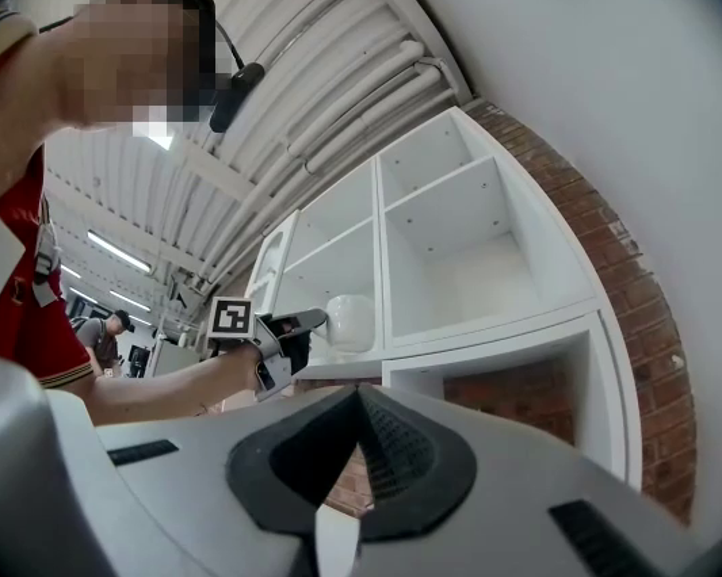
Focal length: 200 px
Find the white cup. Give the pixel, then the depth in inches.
column 350, row 321, 13.9 in

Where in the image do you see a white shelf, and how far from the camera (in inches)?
column 463, row 264, 20.6 in

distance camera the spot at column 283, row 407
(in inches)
3.3 in.

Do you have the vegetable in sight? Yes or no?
No.

